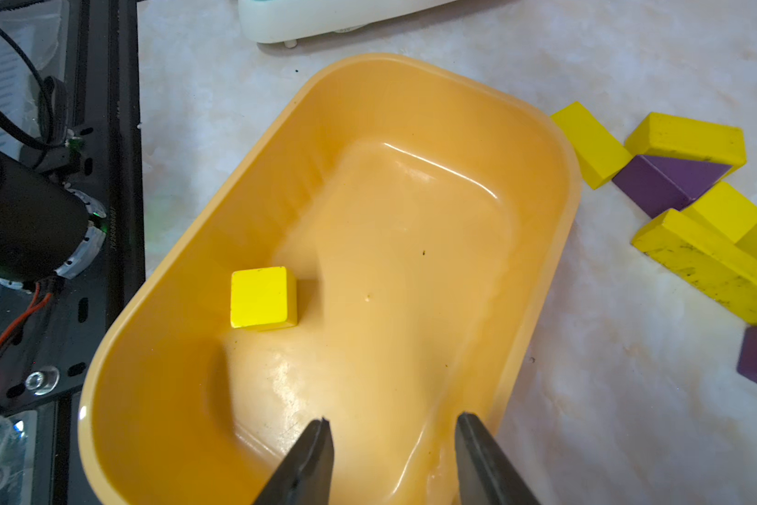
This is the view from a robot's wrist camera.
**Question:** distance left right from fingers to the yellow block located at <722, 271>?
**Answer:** The left/right displacement of the yellow block located at <722, 271> relative to the tool tip is 18.9 cm to the right.

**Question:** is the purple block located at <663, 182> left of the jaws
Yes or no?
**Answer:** no

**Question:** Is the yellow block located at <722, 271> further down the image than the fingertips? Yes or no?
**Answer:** No.

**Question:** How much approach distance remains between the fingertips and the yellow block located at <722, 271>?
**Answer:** To be level with the yellow block located at <722, 271>, the gripper must still advance 9.6 cm.

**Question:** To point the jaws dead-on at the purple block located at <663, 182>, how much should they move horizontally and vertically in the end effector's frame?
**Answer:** To line the gripper up with the purple block located at <663, 182> in its own frame, it should move 17.2 cm to the right and 4.0 cm up.

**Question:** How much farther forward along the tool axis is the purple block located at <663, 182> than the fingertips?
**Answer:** Moving straight along its axis, the tool tip reaches the level of the purple block located at <663, 182> after 13.7 cm.

